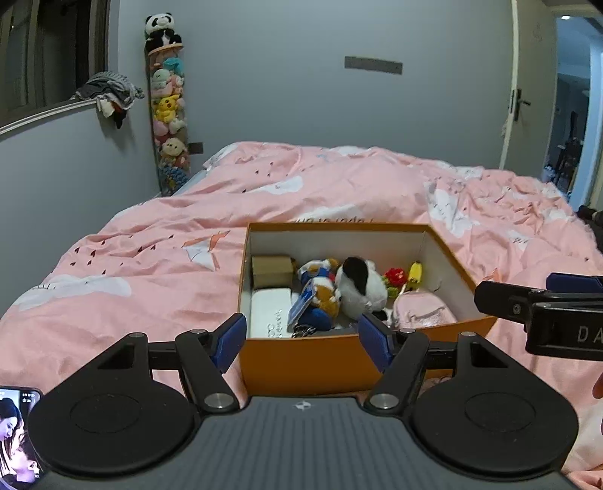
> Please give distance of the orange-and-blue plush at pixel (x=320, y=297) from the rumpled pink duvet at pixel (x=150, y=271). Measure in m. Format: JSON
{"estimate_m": 0.281}
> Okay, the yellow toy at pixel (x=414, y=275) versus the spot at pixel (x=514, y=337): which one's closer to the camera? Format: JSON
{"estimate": "spot at pixel (x=514, y=337)"}
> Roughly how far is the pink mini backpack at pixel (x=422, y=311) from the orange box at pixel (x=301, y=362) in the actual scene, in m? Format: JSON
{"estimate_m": 0.191}
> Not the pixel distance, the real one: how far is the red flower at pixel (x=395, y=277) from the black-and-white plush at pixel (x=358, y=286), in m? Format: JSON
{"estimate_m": 0.090}
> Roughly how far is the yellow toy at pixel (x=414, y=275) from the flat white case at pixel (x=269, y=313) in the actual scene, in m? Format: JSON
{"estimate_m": 0.235}
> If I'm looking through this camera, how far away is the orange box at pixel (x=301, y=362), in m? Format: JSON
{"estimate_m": 0.258}
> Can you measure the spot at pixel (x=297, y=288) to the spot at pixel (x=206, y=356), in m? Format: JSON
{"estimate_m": 0.370}
